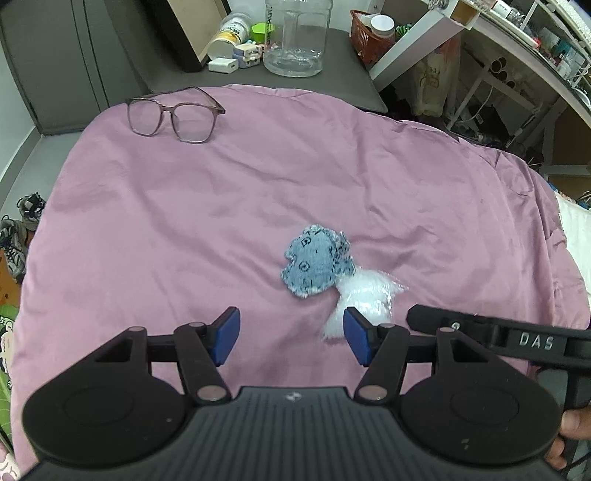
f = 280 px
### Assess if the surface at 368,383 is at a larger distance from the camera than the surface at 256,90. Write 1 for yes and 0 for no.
0

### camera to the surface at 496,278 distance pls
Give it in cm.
27.2 cm

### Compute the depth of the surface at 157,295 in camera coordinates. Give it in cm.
22.4 cm

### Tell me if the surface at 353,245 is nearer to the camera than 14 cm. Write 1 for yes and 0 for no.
0

